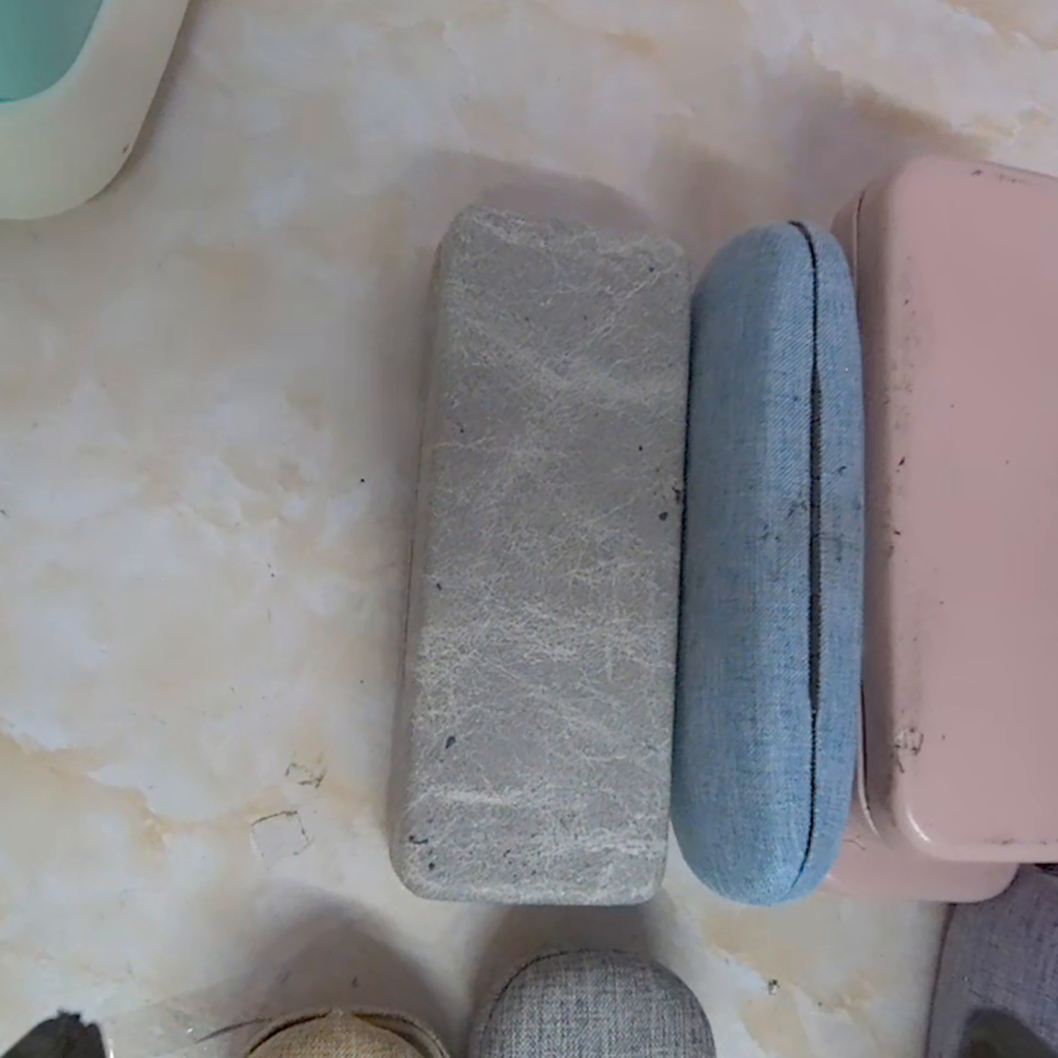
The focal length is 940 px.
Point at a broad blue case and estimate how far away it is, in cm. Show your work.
Pixel: (777, 378)
Endpoints: (758, 903), (788, 223)
Apparent span = sqrt((788 - 758)^2 + (903 - 223)^2) = 681 px
Physical span ≈ 14.9 cm
Distance from the camera = focal length * physical span / apparent span = 940 * 14.9 / 681 = 20.6 cm
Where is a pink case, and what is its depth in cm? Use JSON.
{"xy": [1001, 750], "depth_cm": 21.5}
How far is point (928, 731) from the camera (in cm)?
21.2
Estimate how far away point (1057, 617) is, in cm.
22.3
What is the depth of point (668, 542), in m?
0.232
